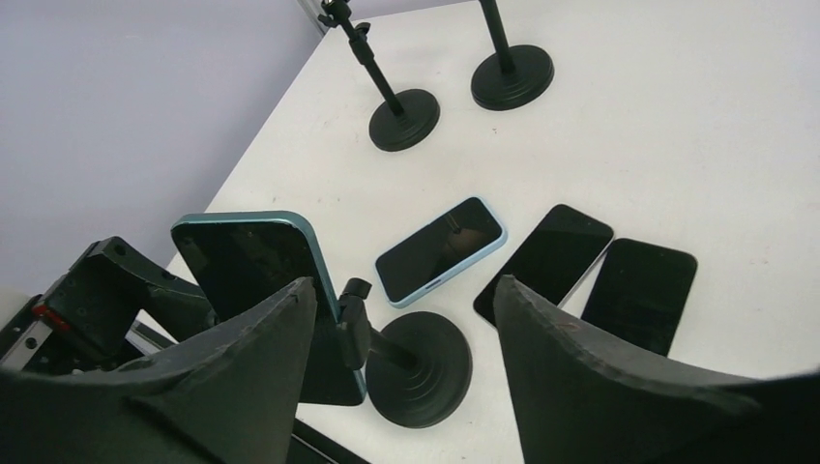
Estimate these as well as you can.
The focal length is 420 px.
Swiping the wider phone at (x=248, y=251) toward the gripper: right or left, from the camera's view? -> Right
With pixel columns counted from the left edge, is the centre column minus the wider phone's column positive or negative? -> Positive
